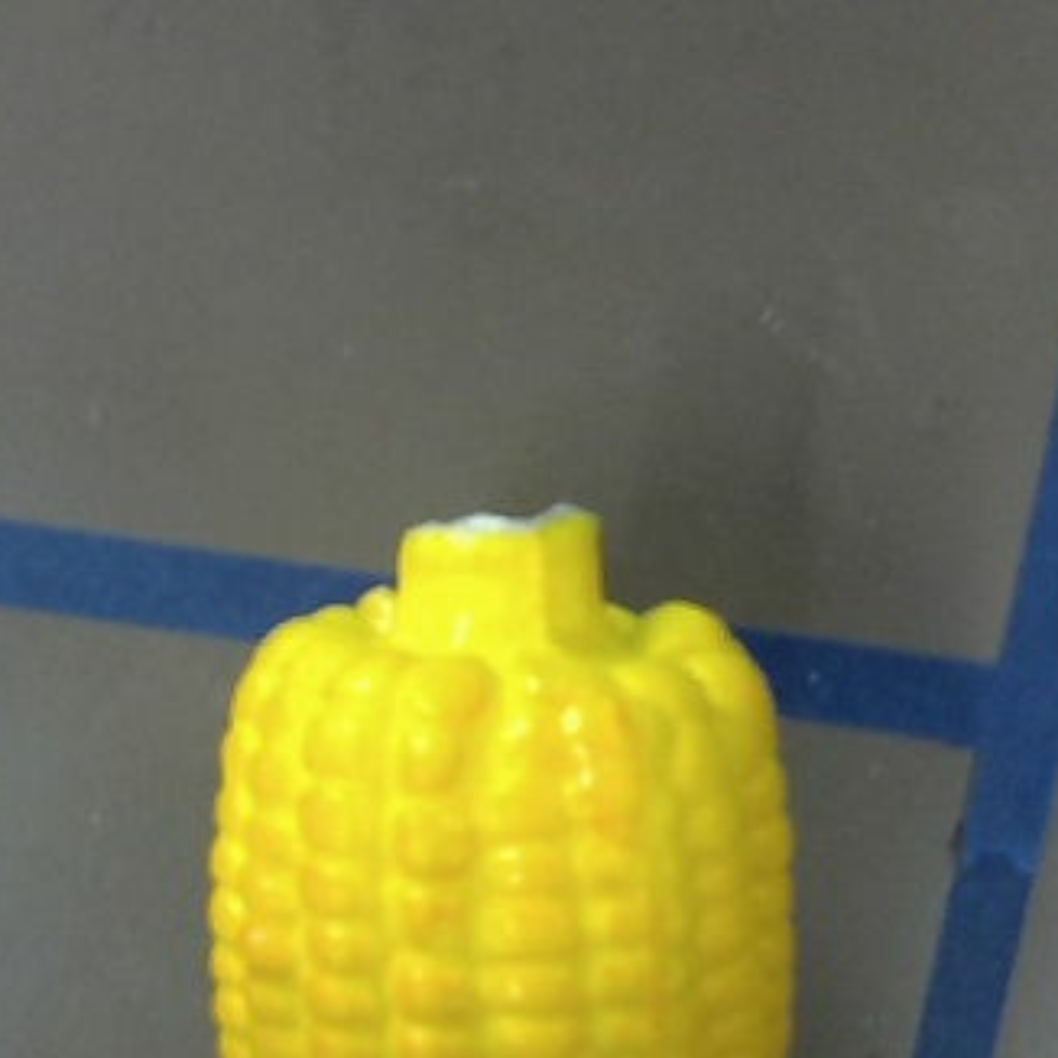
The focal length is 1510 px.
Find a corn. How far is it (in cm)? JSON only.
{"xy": [501, 962], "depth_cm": 11.4}
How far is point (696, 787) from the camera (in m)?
0.118
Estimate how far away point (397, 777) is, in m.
0.116
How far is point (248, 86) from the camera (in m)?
0.165
